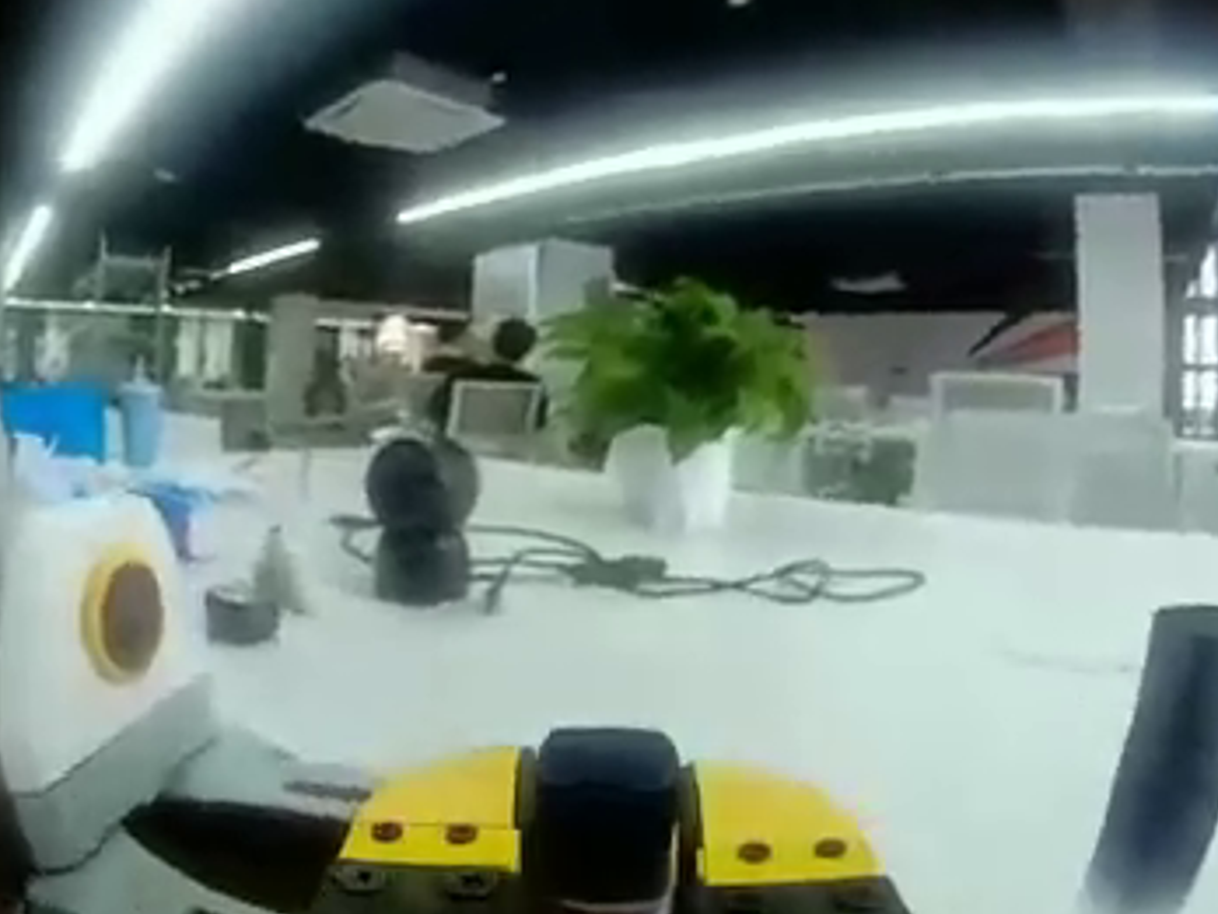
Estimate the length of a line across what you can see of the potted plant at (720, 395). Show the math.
Physical size ~ 30.4 cm
Opposite edges: (578, 436), (811, 369)
Apparent size = sqrt((811 - 578)**2 + (436 - 369)**2) = 242 px
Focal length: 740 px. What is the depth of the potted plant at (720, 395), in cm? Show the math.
Distance = focal length * physical size / apparent size = 740 * 30.4 / 242 = 93.0 cm
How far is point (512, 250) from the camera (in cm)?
507.7
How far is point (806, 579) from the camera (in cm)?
66.9
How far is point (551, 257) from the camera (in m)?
5.042
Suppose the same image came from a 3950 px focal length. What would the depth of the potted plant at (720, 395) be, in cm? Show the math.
Distance = focal length * physical size / apparent size = 3950 * 30.4 / 242 = 496.2 cm
